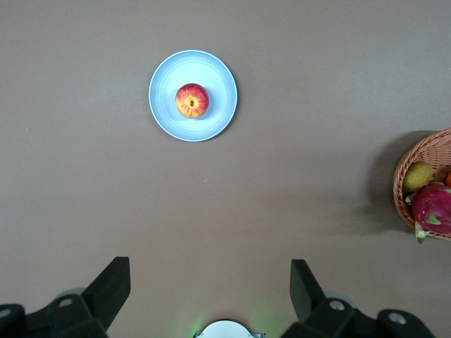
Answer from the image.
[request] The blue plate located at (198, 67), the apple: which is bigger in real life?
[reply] the blue plate
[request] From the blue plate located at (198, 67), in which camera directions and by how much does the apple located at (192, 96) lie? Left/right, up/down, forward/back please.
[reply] 0.4 inches left, 3.0 inches down, 1.5 inches back
